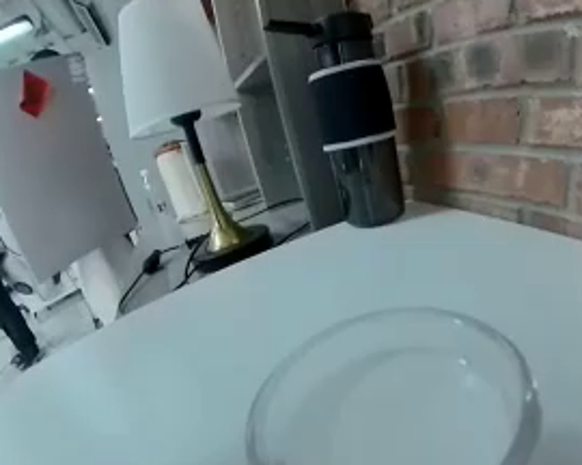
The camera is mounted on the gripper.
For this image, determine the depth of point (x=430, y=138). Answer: 16.0 inches
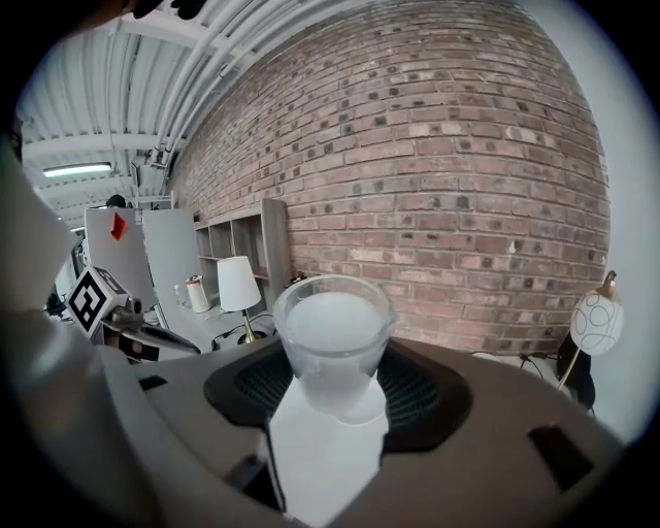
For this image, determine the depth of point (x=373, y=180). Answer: 18.9 inches
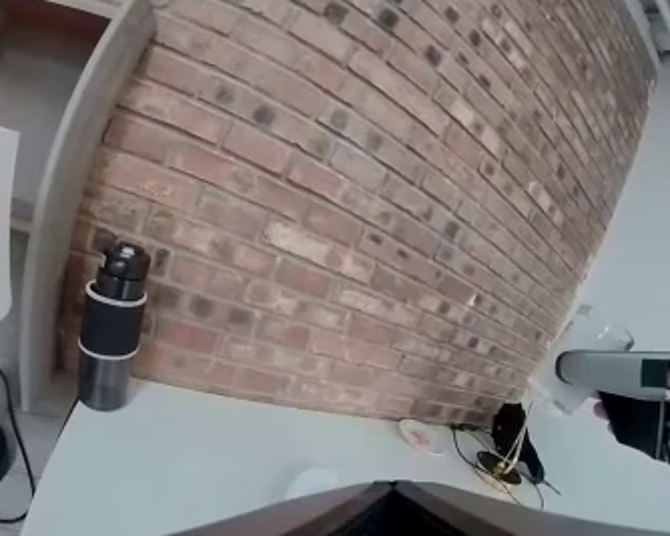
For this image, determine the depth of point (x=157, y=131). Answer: 18.5 inches
